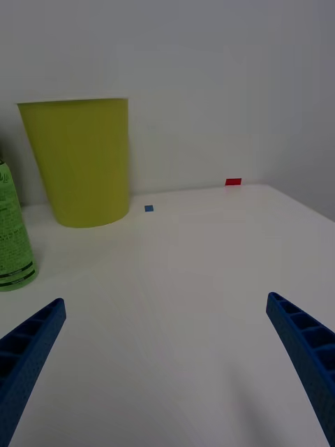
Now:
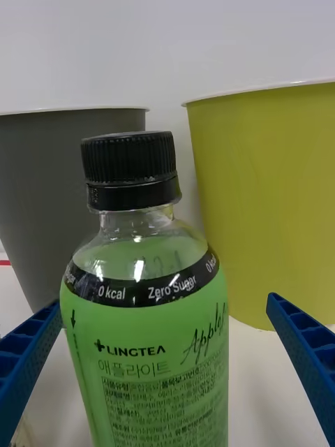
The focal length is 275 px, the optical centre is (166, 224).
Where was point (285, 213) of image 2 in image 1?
[70, 160]
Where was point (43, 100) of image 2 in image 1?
out of view
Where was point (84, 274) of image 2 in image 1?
out of view
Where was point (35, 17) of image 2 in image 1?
out of view
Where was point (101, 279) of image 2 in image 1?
out of view
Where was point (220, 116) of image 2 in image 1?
[30, 112]
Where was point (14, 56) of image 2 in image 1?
out of view
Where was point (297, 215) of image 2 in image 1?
[76, 161]
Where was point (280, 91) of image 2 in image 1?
[52, 102]
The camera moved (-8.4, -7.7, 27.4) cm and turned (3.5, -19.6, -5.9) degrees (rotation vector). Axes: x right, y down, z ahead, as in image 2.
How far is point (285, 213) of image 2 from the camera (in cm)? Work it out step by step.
Match in image 1: (70, 160)
Lens distortion: small
With the camera's turn undone = (70, 160) rotated by (-3.5, 19.6, 5.9) degrees = (174, 176)
Parallax in x = 174 - 285 = -111 px
Pixels from centre = 174 - 166 = 8 px
Depth = (focal length * move right - pixels from centre * move ahead) / parallax = (275 * (-8.4) - 8 * 27.4) / (-111) = (-2310 - 219.2) / (-111) = -2529.2 / (-111) = 22.8 cm
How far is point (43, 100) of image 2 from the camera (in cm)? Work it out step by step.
Match in image 1: out of view, so can't triangulate
Depth by eye ≈ 39.6 cm
